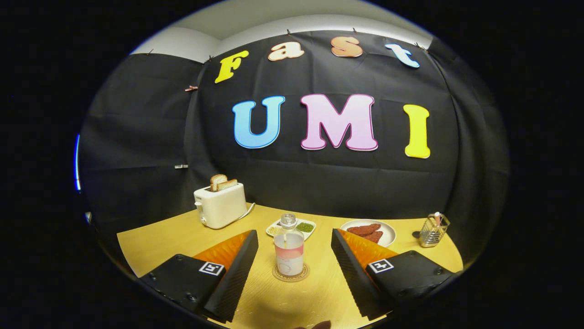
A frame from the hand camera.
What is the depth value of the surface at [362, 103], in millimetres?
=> approx. 569 millimetres
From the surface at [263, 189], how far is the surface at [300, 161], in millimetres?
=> approx. 263 millimetres
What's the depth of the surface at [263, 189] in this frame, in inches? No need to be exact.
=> approx. 30 inches
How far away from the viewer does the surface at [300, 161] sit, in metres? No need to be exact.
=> approx. 0.69 metres
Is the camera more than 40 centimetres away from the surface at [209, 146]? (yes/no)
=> yes
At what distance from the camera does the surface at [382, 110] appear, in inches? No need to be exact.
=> approx. 21 inches
